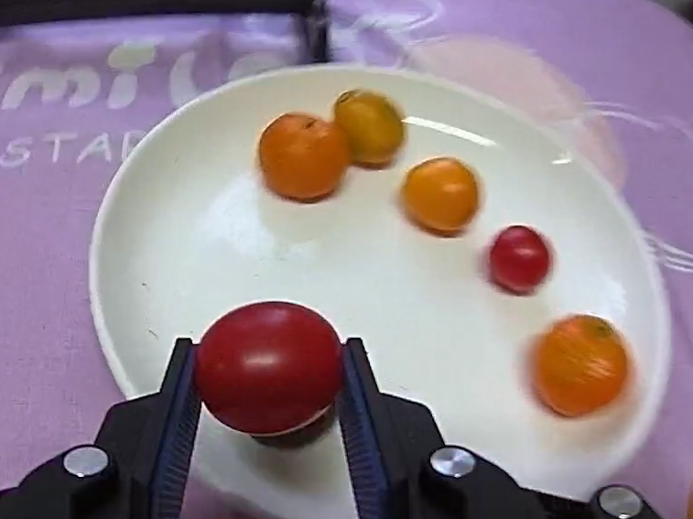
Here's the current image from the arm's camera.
Does the small red tomato @ (266,365) measure less than 1.6 cm from side to side?
no

The white plate @ (190,237) or the small red tomato @ (266,365), farther from camera?
the white plate

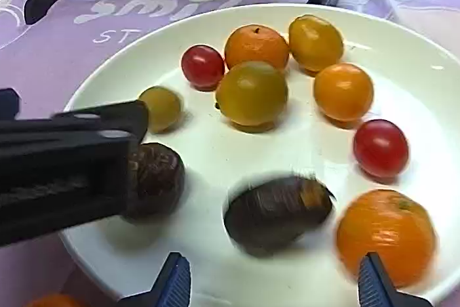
Does the red tomato @ (380,146) measure less than 1 cm from side to side?
no

The red tomato @ (380,146) or the white plate @ (293,300), farther from camera?
the red tomato

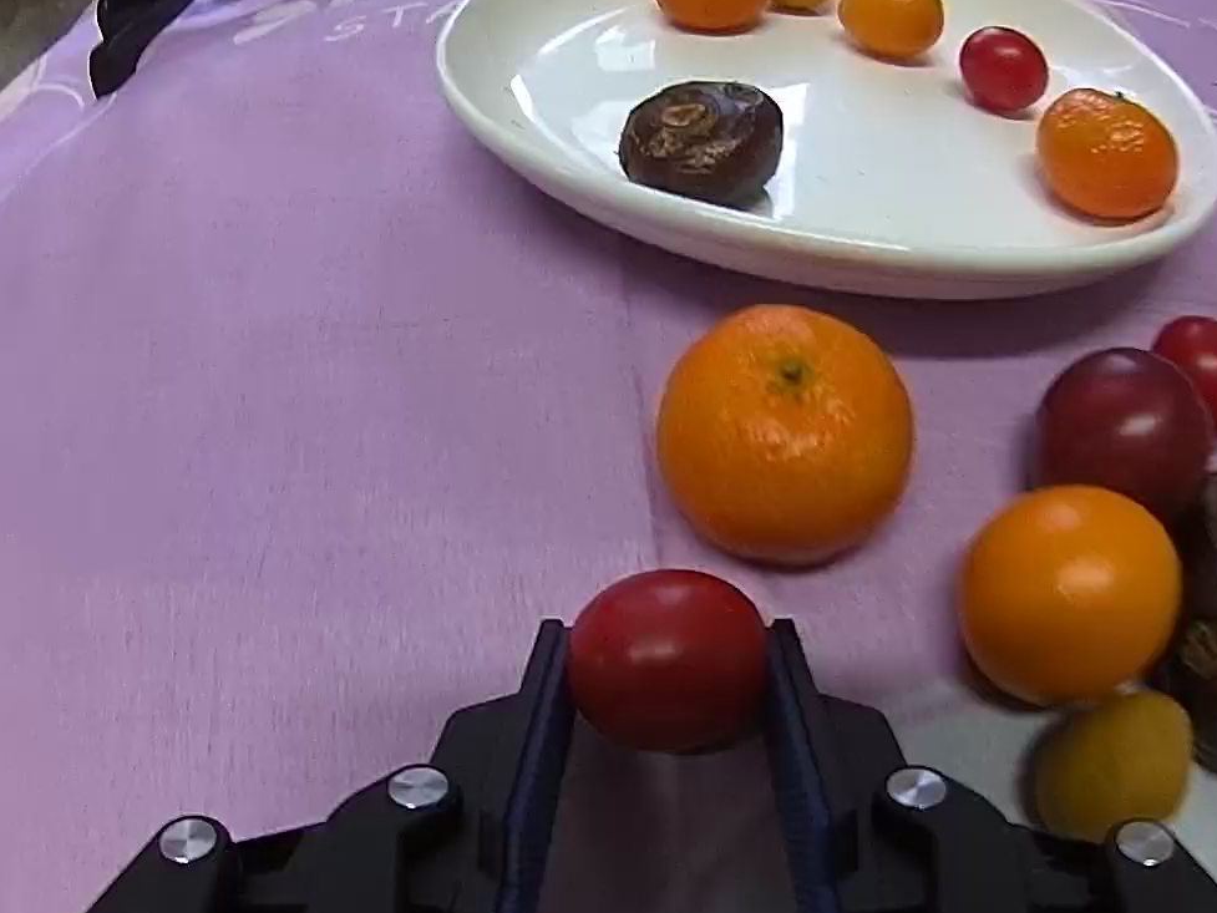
Does the orange @ (782,431) measure less than 2.5 cm from side to side?
no

The dark brown fruit @ (699,138) or the orange @ (782,431), farther from camera?
the dark brown fruit

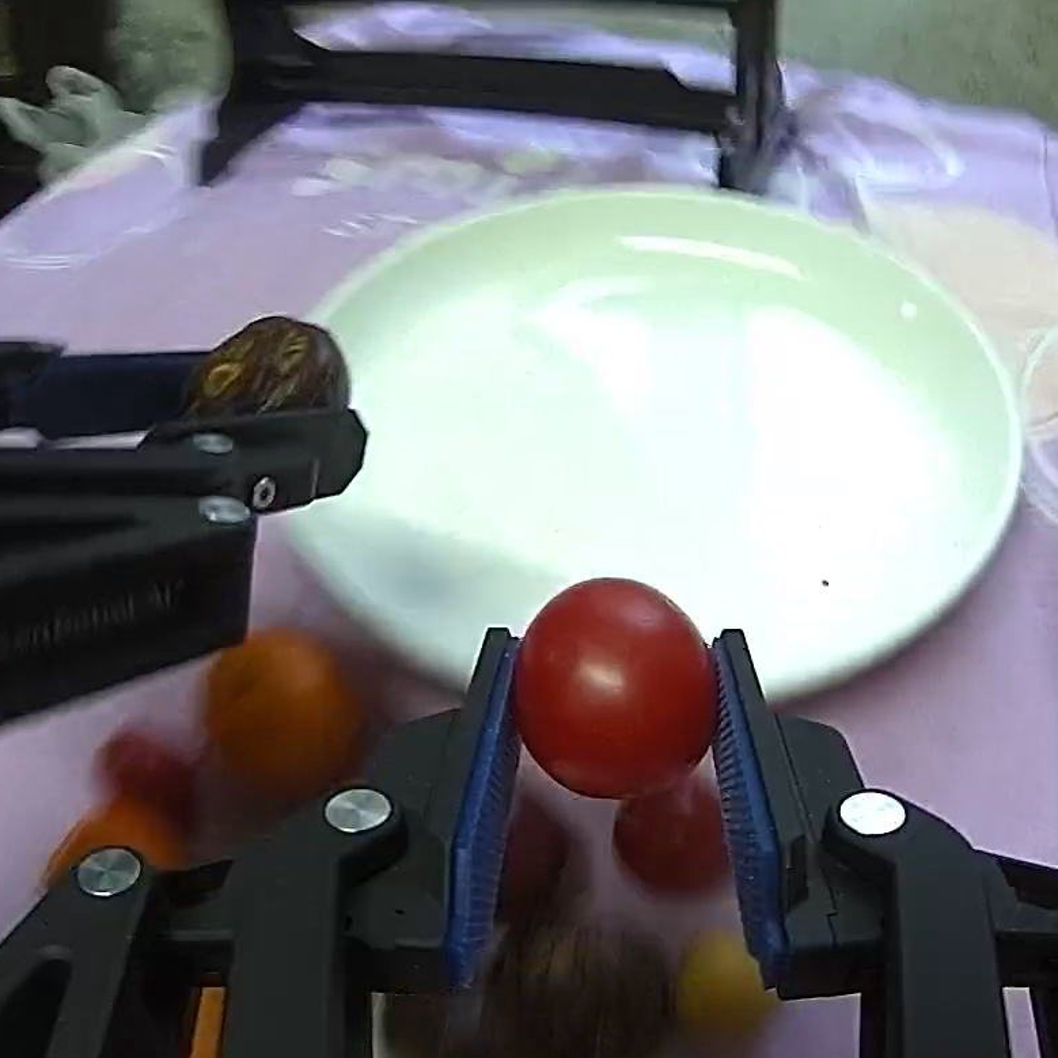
Does the small round red tomato @ (615,685) measure less than 5 cm from side to side?
yes

The orange @ (284,716) or the small round red tomato @ (615,685), farther from camera?
the orange

